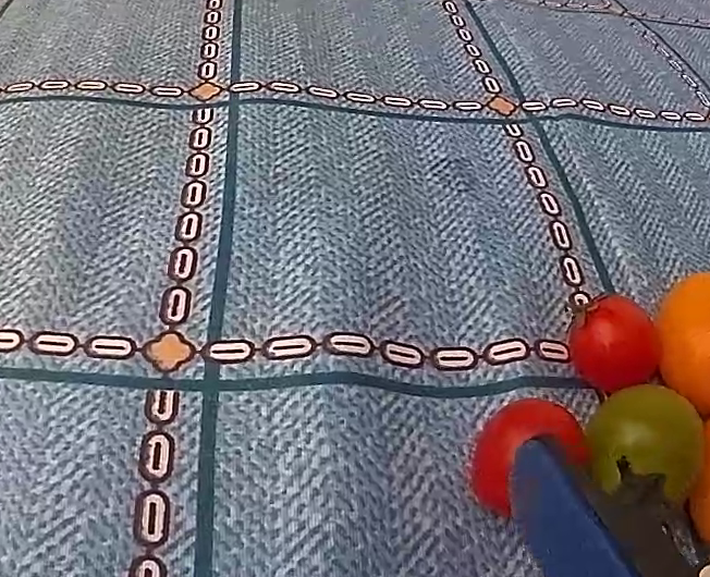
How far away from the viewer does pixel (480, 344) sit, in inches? 7.6
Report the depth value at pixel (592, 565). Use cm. 8.7
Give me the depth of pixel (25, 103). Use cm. 23.8
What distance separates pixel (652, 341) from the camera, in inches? 7.0
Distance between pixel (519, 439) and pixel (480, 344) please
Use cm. 5.1
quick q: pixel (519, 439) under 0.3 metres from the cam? Yes.
